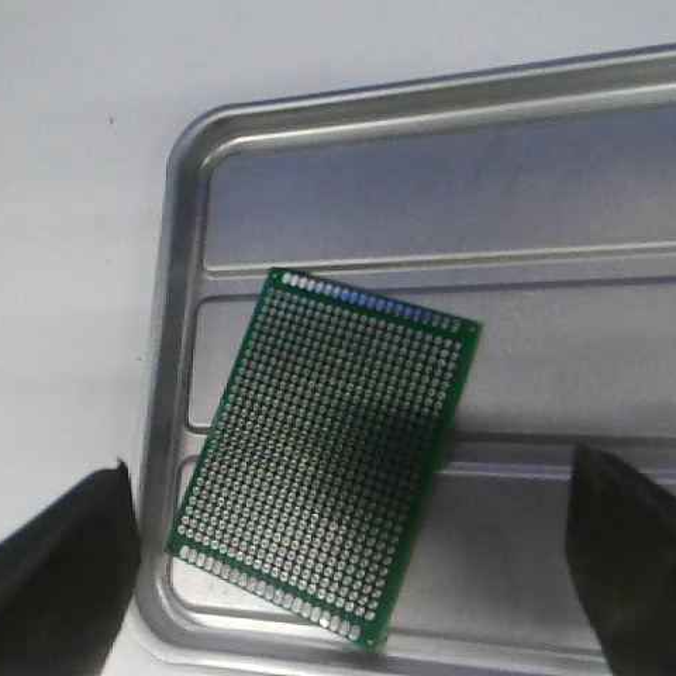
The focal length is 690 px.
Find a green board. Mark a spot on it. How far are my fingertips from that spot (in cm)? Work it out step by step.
Where the fingertips would meet: pixel (355, 512), depth ≈ 11.7 cm
Green board: pixel (306, 496), depth ≈ 17.6 cm
Ahead = object depth - fingertip depth = 17.6 - 11.7 = 5.9 cm
Right of the fingertips ≈ -1.1 cm
Down from the fingertips ≈ 1.2 cm
Total distance = sqrt(ahead^2 + right^2 + down^2) = sqrt(5.9^2 + (-1.1)^2 + 1.2^2) = 6.1 cm
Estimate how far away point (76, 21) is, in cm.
24.4
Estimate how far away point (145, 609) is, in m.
0.18
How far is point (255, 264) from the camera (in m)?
0.20
